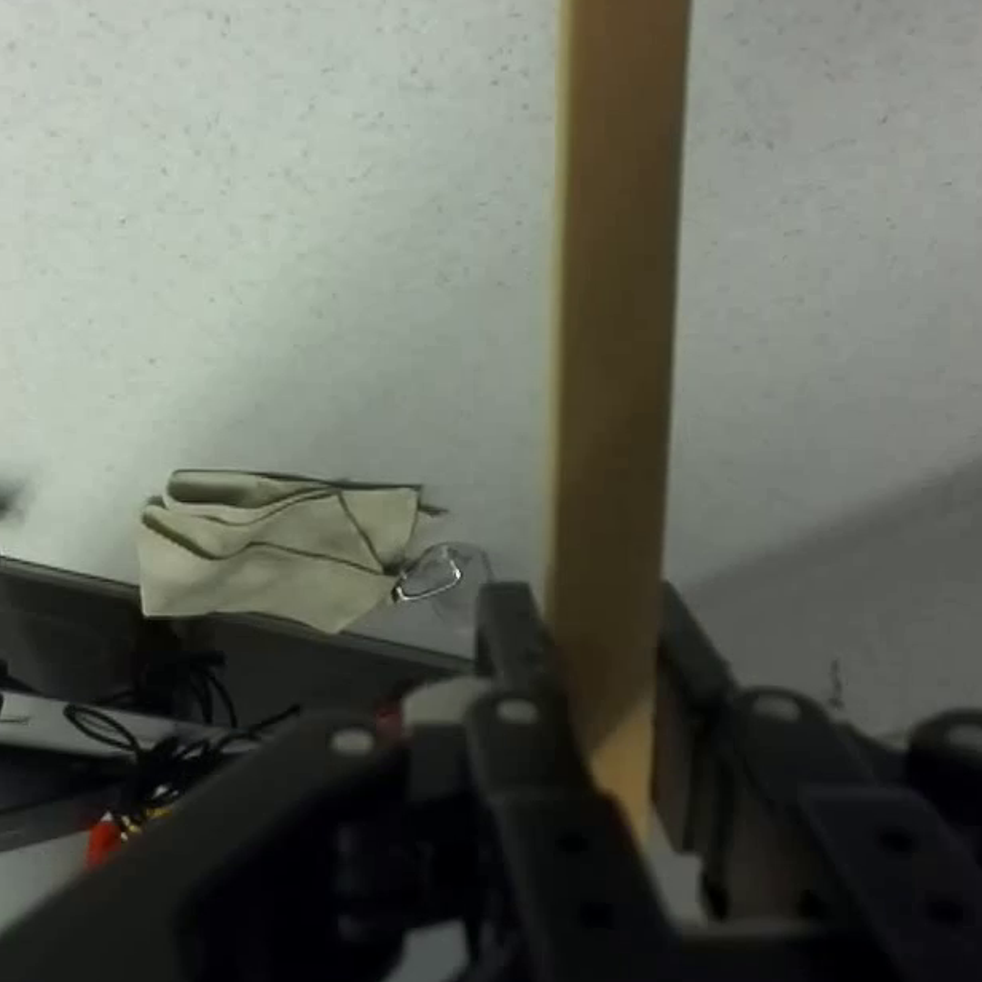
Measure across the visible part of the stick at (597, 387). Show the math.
Physical size ≈ 1.4 cm
Edges: (550, 385), (671, 391)
Apparent size = √((671 − 550)² + (391 − 385)²) = 121 px
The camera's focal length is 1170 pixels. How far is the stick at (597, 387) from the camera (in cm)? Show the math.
Depth = focal length × physical size / apparent size = 1170 × 1.4 / 121 = 13.5 cm
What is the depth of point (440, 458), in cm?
57.5
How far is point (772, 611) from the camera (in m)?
0.667
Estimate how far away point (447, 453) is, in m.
0.567
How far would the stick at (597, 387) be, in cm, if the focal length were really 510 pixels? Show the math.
Depth = focal length × physical size / apparent size = 510 × 1.4 / 121 = 5.9 cm
